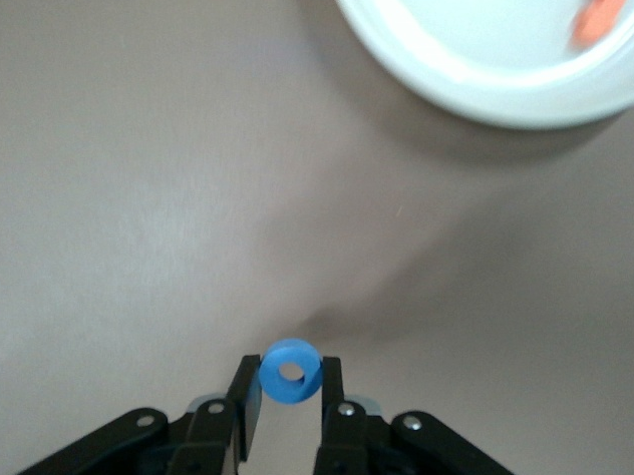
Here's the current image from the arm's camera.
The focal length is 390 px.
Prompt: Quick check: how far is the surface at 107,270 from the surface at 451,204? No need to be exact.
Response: 18 centimetres

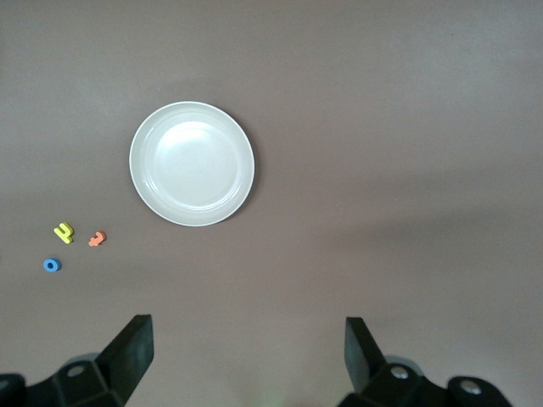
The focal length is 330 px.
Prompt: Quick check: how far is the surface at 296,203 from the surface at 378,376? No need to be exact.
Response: 46 centimetres

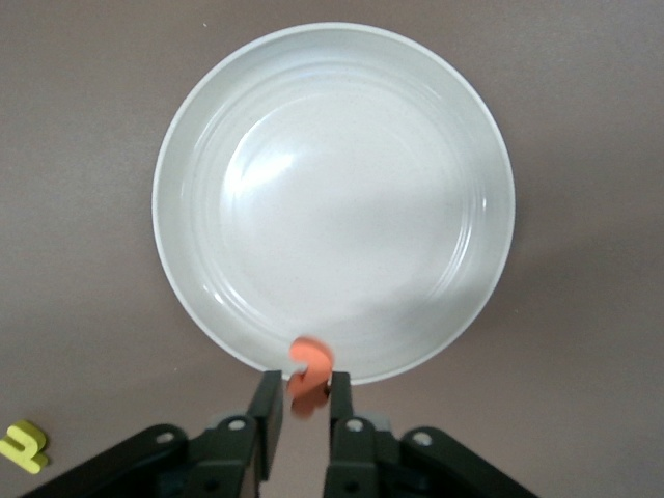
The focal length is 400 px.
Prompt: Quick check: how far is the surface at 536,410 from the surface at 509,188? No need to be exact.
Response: 16 centimetres

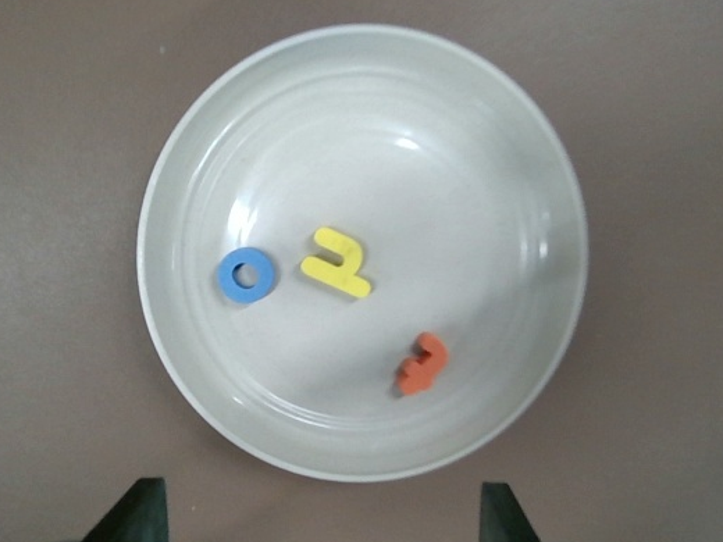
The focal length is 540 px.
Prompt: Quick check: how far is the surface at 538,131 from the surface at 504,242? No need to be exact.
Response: 5 centimetres

